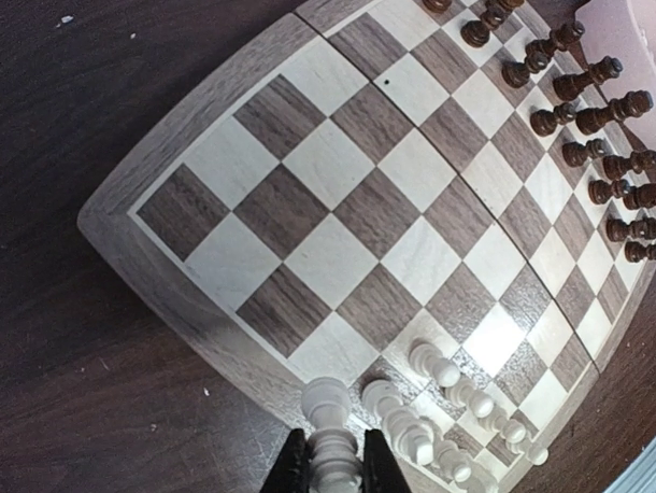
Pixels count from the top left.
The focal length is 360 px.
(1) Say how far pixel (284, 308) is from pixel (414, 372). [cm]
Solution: About 7.0 cm.
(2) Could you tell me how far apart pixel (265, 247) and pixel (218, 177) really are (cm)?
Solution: About 3.6 cm.
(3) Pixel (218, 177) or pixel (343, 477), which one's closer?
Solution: Pixel (343, 477).
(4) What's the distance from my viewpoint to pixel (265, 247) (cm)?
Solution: About 15.1 cm.
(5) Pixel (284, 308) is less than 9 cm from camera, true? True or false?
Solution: False.
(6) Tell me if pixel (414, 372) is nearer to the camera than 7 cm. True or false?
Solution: False.
